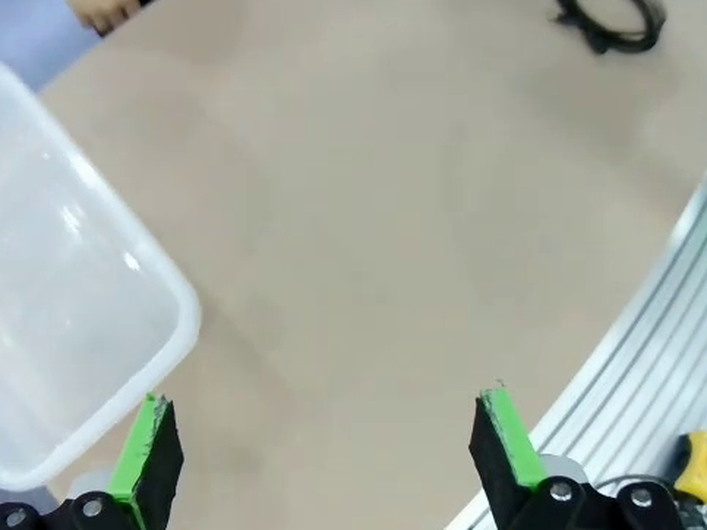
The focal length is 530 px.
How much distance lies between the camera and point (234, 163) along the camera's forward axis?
0.483m

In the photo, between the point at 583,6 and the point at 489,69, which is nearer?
the point at 489,69

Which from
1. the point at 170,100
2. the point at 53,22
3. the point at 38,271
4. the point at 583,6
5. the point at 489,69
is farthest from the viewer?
the point at 53,22

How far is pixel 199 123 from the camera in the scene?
492mm

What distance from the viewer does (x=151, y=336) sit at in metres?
0.432

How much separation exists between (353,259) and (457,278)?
95mm

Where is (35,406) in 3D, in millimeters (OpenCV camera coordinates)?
(-281, 126, 400)

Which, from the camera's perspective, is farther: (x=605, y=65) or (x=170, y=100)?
(x=605, y=65)

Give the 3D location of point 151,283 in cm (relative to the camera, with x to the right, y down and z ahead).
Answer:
(-17.8, 1.6, 44.5)

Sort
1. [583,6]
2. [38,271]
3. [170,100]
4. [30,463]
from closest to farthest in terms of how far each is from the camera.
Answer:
[30,463]
[38,271]
[170,100]
[583,6]

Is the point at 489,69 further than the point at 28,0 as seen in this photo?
No

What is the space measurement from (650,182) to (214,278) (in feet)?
1.536

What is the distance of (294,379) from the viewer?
43.5 centimetres

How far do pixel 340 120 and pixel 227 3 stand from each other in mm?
202

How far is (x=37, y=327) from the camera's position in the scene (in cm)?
42.2

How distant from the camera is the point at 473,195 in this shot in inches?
19.45

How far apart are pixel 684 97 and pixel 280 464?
63.1 cm

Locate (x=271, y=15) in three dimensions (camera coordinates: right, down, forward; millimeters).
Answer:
(-88, -275, 534)

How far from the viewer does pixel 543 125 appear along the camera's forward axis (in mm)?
524

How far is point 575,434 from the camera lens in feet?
1.924

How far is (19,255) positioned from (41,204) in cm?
5.5

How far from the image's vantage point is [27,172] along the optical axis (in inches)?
18.11

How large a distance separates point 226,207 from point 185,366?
0.486 feet
